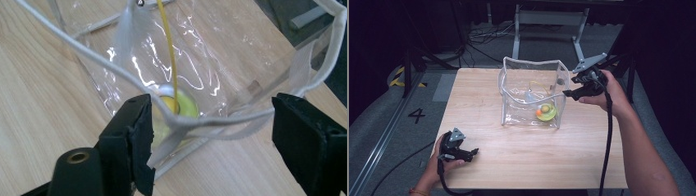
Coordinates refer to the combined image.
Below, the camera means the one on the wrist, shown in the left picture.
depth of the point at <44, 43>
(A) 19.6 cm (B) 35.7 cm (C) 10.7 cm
B
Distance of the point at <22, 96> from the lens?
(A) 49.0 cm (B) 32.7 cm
B
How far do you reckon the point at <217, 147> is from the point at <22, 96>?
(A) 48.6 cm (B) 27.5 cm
B
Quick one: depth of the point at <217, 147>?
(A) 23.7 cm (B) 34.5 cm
B
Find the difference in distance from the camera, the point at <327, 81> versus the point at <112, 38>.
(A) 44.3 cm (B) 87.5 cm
B
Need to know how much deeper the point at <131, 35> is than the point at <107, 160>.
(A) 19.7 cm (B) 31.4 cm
B
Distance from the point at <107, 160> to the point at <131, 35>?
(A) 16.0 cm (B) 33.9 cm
B
